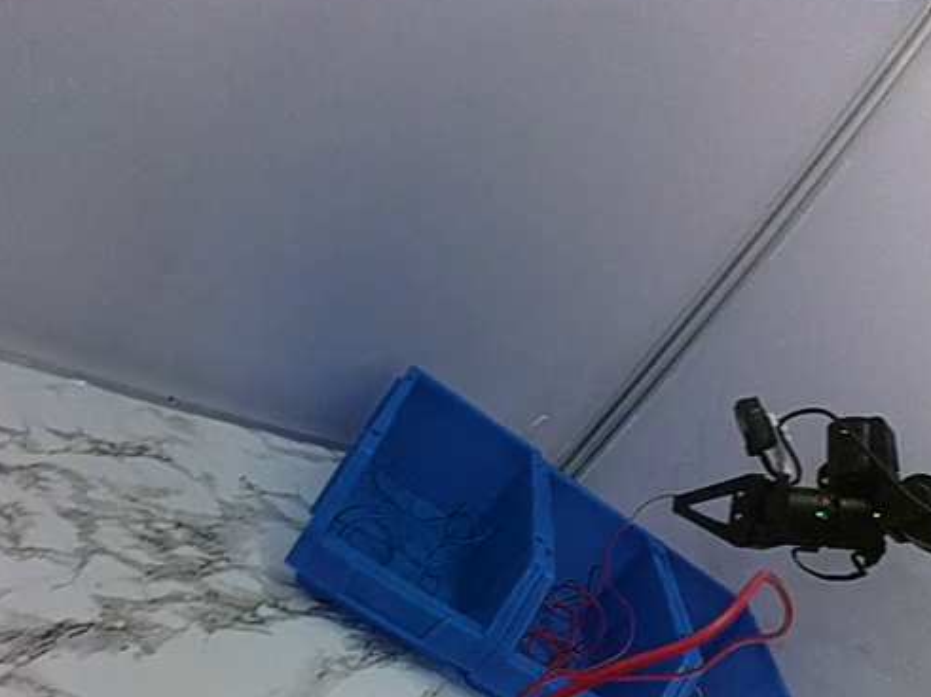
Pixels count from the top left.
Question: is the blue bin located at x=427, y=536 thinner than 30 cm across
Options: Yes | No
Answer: Yes

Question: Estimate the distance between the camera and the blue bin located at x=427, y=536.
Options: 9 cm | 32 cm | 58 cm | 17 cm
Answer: 58 cm

